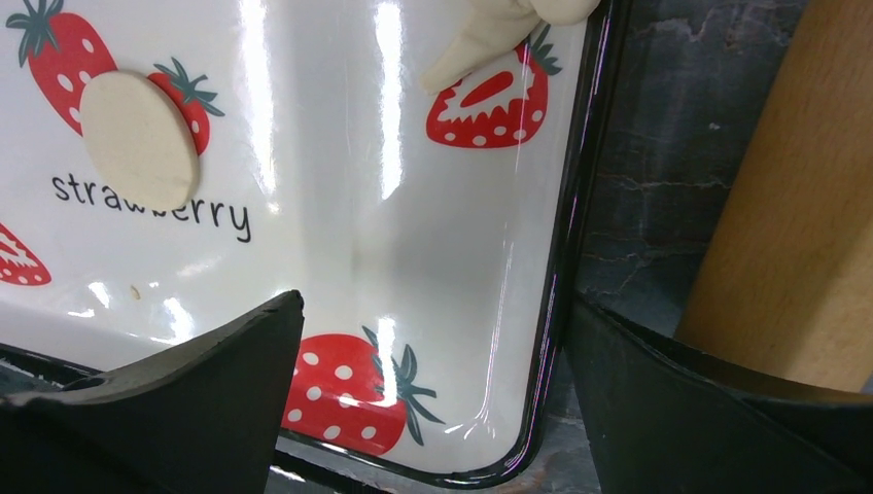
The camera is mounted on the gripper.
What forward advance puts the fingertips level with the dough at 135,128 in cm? 6.2
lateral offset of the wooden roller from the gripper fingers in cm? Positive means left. -7.7
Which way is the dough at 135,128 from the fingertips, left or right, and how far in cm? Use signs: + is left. 11.4
